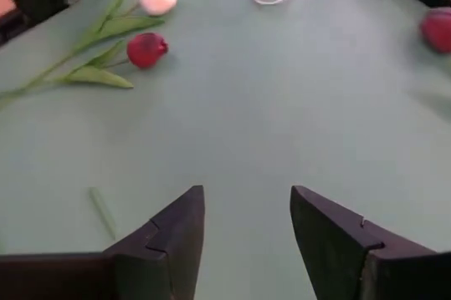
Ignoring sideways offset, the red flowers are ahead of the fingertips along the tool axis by 225mm.
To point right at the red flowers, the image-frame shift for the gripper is up.
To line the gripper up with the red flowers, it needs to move 101mm to the left.
